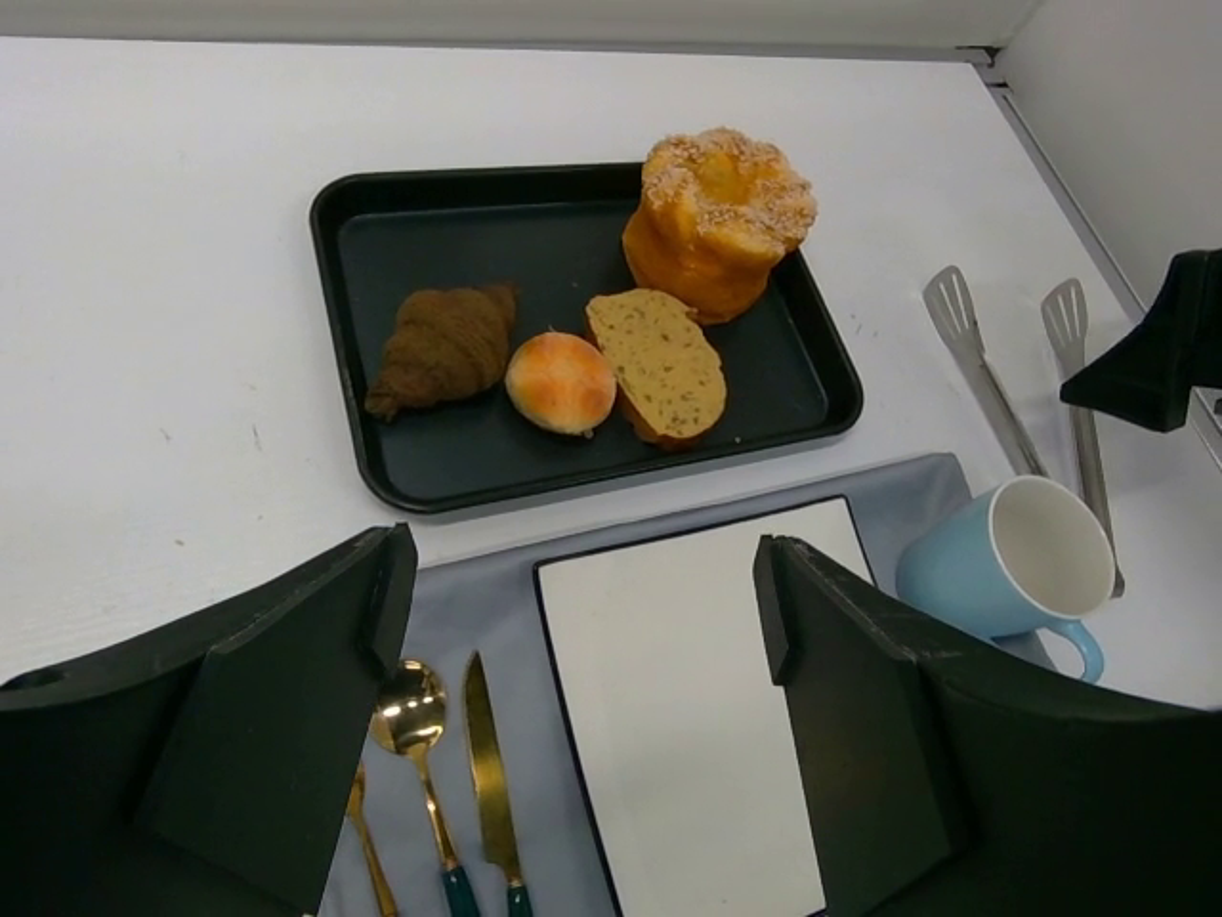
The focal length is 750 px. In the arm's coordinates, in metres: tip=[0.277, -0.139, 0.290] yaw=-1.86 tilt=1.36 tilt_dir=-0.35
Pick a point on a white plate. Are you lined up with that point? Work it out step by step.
White plate: at (697, 707)
Where the gripper would land if lowered straight down: (454, 729)
Gap right in the picture ≈ 0.130 m
Gap up in the picture ≈ 0.017 m
Picture right, in the arm's axes = (cos(yaw), sin(yaw)) = (cos(-1.86), sin(-1.86)) = (-0.285, -0.958)
Picture up, in the arm's axes = (-sin(yaw), cos(yaw)) = (0.958, -0.285)
Move = gap right × picture right + gap up × picture up = 0.130 × (-0.285, -0.958) + 0.017 × (0.958, -0.285) = (-0.021, -0.129) m
Goal = tip + move = (0.277, -0.139) + (-0.021, -0.129) = (0.256, -0.268) m
Distance to move = √((-0.021)² + (-0.129)²) = 0.131 m
Lined up (within 0.02 m)? 0.131 ≥ 0.02, so no
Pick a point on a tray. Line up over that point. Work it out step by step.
Tray: at (478, 239)
Where the gripper would land if lowered straight down: (454, 729)
Gap right in the picture ≈ -0.018 m, after correcting for the viewing angle (in raw pixels, the point is right of the landing spot)
Gap up in the picture ≈ 0.319 m
Picture right, in the arm's axes = (cos(yaw), sin(yaw)) = (cos(-1.86), sin(-1.86)) = (-0.285, -0.958)
Picture up, in the arm's axes = (-sin(yaw), cos(yaw)) = (0.958, -0.285)
Move = gap right × picture right + gap up × picture up = -0.018 × (-0.285, -0.958) + 0.319 × (0.958, -0.285) = (0.311, -0.074) m
Goal = tip + move = (0.277, -0.139) + (0.311, -0.074) = (0.588, -0.213) m
Distance to move = √(0.311² + (-0.074)²) = 0.320 m
Already lined up (within 0.02 m)? 0.320 ≥ 0.02, so no
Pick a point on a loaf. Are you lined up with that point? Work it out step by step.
Loaf: at (718, 220)
Where the gripper would land if lowered straight down: (454, 729)
Gap right in the picture ≈ 0.126 m
Gap up in the picture ≈ 0.302 m
Picture right, in the arm's axes = (cos(yaw), sin(yaw)) = (cos(-1.86), sin(-1.86)) = (-0.285, -0.958)
Picture up, in the arm's axes = (-sin(yaw), cos(yaw)) = (0.958, -0.285)
Move = gap right × picture right + gap up × picture up = 0.126 × (-0.285, -0.958) + 0.302 × (0.958, -0.285) = (0.253, -0.207) m
Goal = tip + move = (0.277, -0.139) + (0.253, -0.207) = (0.530, -0.346) m
Distance to move = √(0.253² + (-0.207)²) = 0.327 m
Lined up (within 0.02 m)? 0.327 ≥ 0.02, so no
